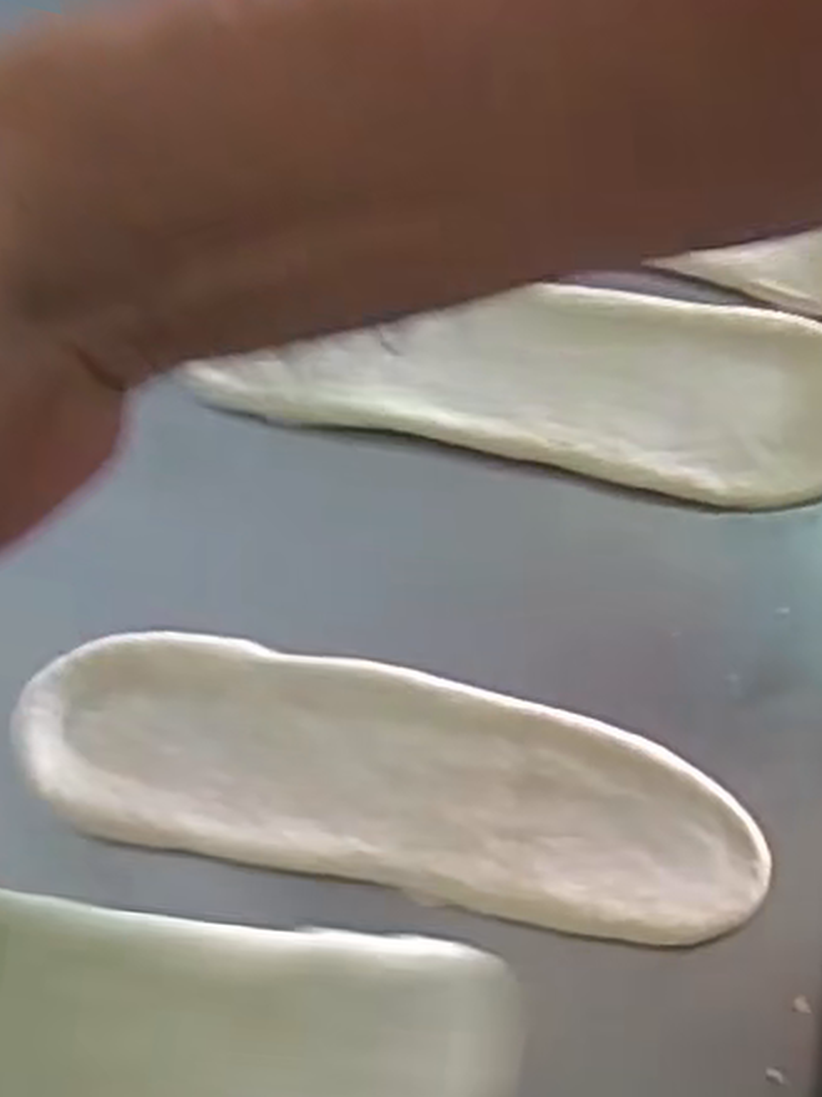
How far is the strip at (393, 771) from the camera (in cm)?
41.8
